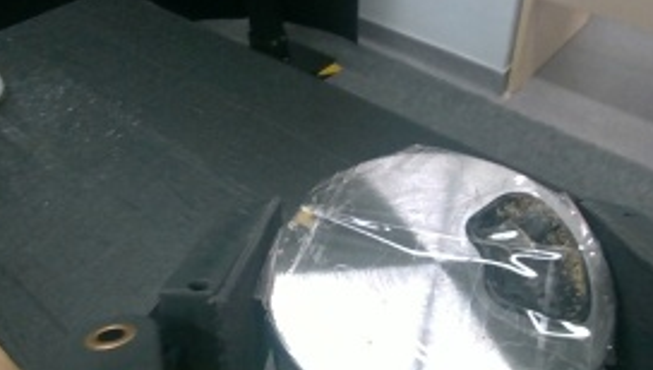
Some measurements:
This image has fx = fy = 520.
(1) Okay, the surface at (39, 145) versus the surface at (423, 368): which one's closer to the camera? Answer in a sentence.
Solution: It's the surface at (423, 368).
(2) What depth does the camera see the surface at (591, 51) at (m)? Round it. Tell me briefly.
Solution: About 1.85 m from the camera.
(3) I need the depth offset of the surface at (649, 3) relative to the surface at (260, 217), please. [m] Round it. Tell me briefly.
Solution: About 1.15 m further away.
